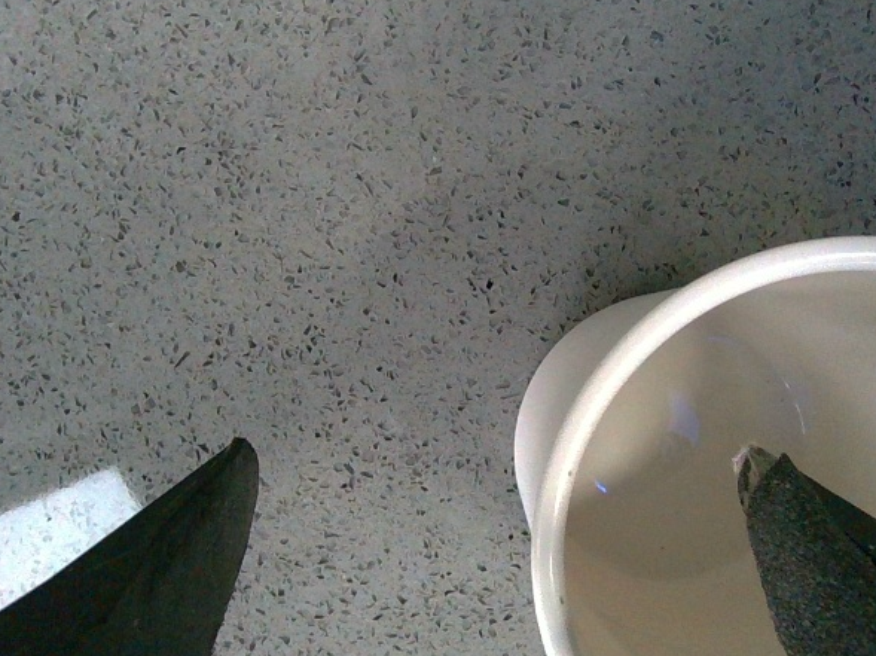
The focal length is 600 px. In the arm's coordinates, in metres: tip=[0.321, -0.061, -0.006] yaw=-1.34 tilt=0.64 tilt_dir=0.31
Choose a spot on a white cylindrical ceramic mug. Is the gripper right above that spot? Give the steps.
White cylindrical ceramic mug: at (783, 351)
Spot straight below the gripper: (480, 439)
Gap right in the picture ≈ 0.079 m
Gap up in the picture ≈ 0.025 m
Picture right, in the arm's axes = (cos(yaw), sin(yaw)) = (cos(-1.34), sin(-1.34)) = (0.229, -0.973)
Picture up, in the arm's axes = (-sin(yaw), cos(yaw)) = (0.973, 0.229)
Move = gap right × picture right + gap up × picture up = 0.079 × (0.229, -0.973) + 0.025 × (0.973, 0.229) = (0.042, -0.071) m
Goal = tip + move = (0.321, -0.061) + (0.042, -0.071) = (0.363, -0.132) m
Distance to move = √(0.042² + (-0.071)²) = 0.082 m
Lined up (within 0.02 m)? 0.082 ≥ 0.02, so no
